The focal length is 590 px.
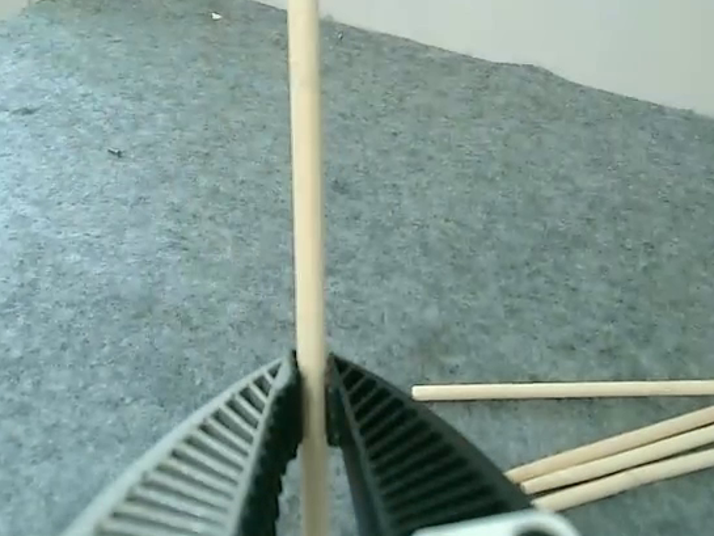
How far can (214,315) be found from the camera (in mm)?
231

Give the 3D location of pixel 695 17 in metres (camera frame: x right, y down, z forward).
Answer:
(0.195, -0.144, 0.339)

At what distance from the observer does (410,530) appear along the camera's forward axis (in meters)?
0.08

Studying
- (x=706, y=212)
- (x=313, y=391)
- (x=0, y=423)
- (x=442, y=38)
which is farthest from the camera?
(x=442, y=38)

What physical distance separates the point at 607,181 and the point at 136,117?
24.2 cm

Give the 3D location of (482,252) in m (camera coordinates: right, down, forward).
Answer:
(0.055, -0.007, 0.258)

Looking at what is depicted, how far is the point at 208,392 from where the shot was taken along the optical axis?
0.21 meters

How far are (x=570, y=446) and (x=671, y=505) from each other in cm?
3.5

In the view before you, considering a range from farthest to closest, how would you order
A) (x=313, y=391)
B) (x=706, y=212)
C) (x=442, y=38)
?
1. (x=442, y=38)
2. (x=706, y=212)
3. (x=313, y=391)

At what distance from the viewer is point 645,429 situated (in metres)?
0.20

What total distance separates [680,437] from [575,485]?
0.04 metres

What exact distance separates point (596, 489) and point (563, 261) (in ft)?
0.33

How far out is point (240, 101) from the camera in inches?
12.71

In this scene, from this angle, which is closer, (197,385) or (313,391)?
(313,391)

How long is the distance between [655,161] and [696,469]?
16.7 cm

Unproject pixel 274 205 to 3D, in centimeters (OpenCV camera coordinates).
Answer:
(-3.8, -2.9, 27.2)

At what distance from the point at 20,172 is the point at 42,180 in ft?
0.04

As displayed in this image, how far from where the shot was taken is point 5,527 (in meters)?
0.18

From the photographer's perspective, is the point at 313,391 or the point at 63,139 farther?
the point at 63,139

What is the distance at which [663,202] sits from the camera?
284mm

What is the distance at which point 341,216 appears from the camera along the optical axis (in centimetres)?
26.8

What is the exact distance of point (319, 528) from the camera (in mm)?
133
